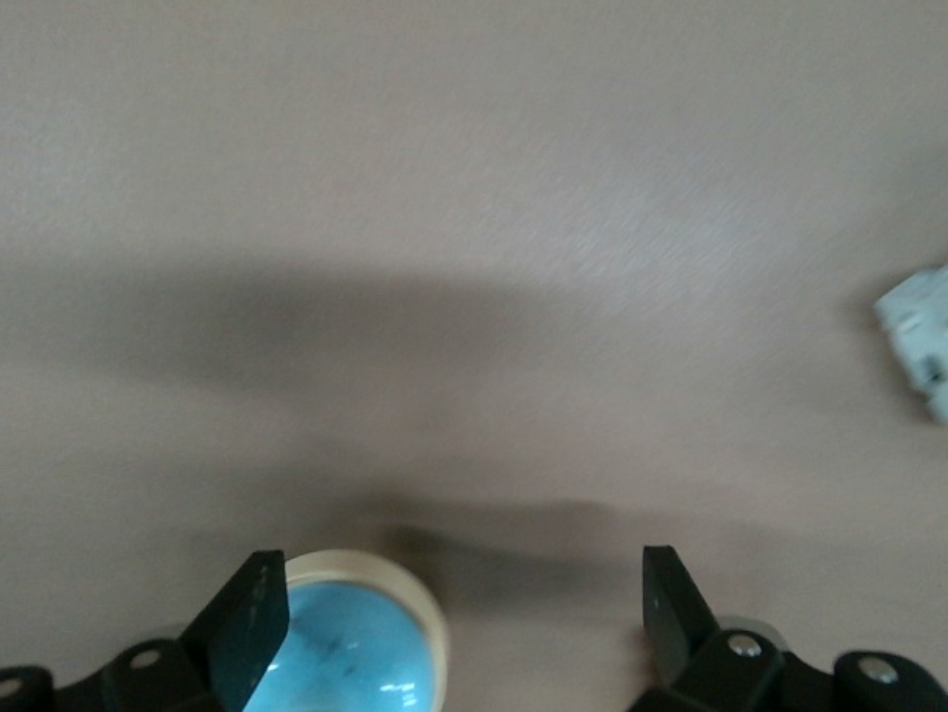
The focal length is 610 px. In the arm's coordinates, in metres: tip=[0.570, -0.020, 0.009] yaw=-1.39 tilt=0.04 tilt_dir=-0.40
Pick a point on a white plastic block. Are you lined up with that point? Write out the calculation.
White plastic block: at (940, 320)
Where the gripper would land: (465, 542)
Gap right in the image ~ 0.118 m
Gap up in the image ~ 0.065 m
Image right, in the arm's axes = (cos(yaw), sin(yaw)) = (cos(-1.39), sin(-1.39)) = (0.180, -0.984)
Image up, in the arm's axes = (-sin(yaw), cos(yaw)) = (0.984, 0.180)
Move = gap right * image right + gap up * image up = 0.118 * (0.180, -0.984) + 0.065 * (0.984, 0.180) = (0.085, -0.104) m
Goal = tip + move = (0.570, -0.020) + (0.085, -0.104) = (0.655, -0.124) m
Distance to move = sqrt(0.085**2 + (-0.104)**2) = 0.134 m
Lined up (within 0.02 m)? 0.134 >= 0.02, so no
